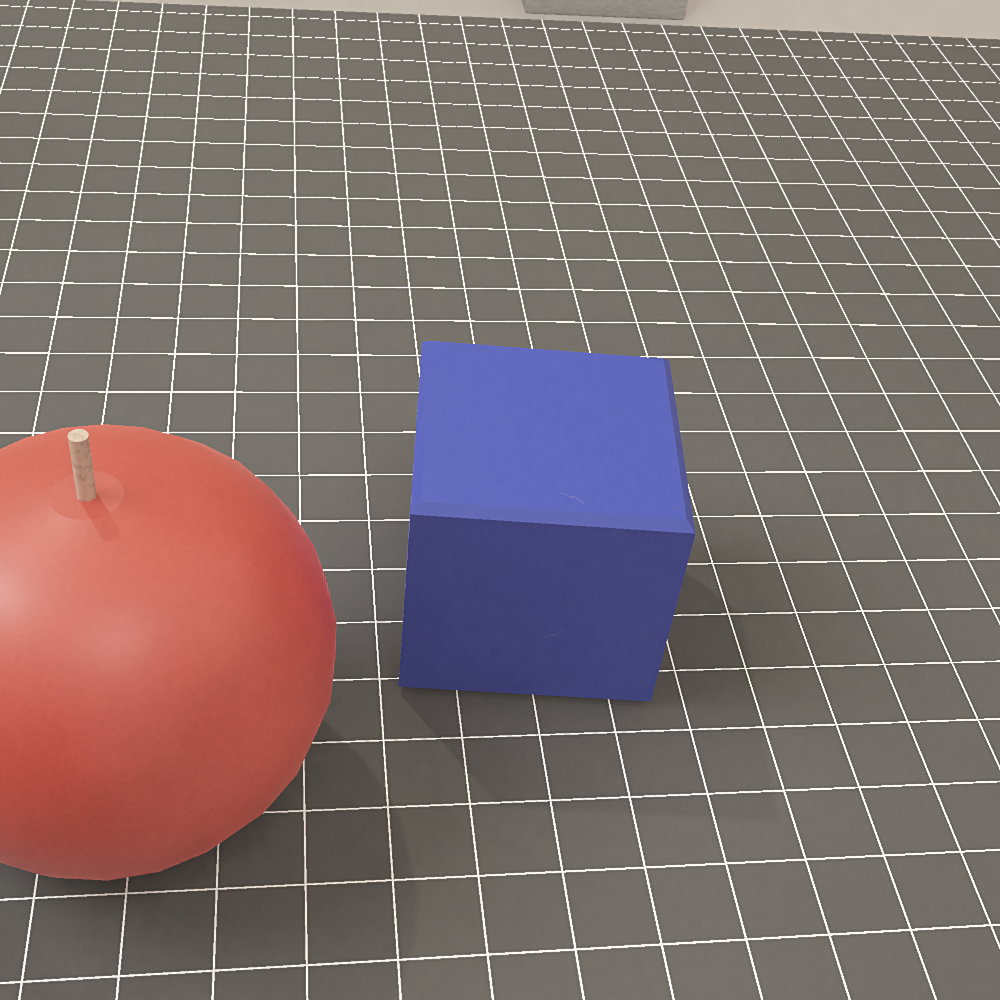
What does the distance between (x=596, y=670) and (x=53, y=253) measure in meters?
0.17

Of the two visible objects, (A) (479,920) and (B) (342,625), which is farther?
(B) (342,625)

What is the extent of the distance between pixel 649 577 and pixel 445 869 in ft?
0.18

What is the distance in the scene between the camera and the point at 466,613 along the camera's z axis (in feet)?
0.73

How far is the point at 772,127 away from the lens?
1.323 ft

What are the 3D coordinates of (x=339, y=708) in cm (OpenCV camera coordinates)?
(-2.7, 3.5, 23.3)

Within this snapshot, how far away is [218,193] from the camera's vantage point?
0.35 meters

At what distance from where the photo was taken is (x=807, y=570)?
0.882 ft

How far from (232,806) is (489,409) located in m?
0.08

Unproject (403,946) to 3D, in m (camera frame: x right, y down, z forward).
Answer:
(-0.014, 0.065, 0.203)

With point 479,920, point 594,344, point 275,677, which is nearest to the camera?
point 275,677

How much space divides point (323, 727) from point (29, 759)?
68mm

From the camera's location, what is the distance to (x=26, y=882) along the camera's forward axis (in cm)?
20.4

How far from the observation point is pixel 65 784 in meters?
0.17

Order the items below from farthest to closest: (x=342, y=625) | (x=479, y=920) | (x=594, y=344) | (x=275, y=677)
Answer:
(x=594, y=344) → (x=342, y=625) → (x=479, y=920) → (x=275, y=677)

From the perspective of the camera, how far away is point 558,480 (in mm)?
215

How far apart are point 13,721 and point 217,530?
3.5 centimetres

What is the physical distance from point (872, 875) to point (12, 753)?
0.433ft

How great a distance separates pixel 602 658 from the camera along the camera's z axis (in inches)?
9.10

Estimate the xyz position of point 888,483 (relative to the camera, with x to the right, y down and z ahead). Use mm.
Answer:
(82, -3, 290)

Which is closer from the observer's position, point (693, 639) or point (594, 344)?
point (693, 639)

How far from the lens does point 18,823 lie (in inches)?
6.84

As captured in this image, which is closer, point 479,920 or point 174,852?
point 174,852
